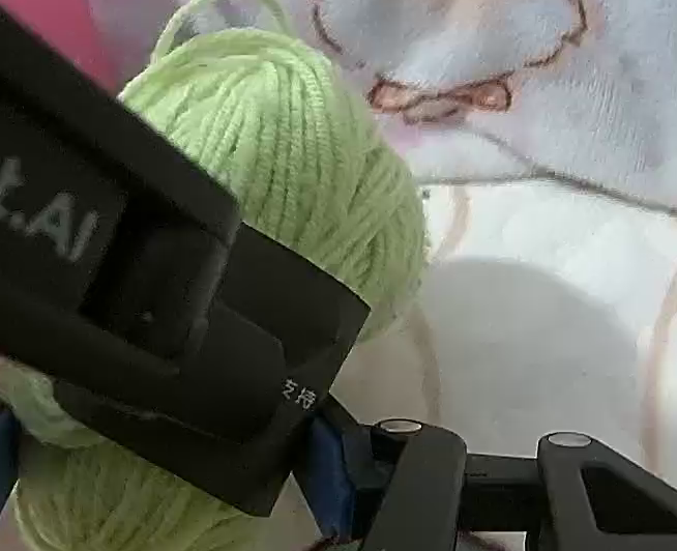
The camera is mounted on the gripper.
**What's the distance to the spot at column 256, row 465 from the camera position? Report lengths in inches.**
5.0 in

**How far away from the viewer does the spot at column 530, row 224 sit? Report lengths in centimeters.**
24.6 cm

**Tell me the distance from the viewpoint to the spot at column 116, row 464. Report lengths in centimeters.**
12.4 cm

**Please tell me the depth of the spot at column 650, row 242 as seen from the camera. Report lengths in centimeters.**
23.5 cm

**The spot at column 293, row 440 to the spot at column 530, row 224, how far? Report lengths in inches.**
5.7 in

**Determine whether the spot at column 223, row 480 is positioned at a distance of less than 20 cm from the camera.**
yes

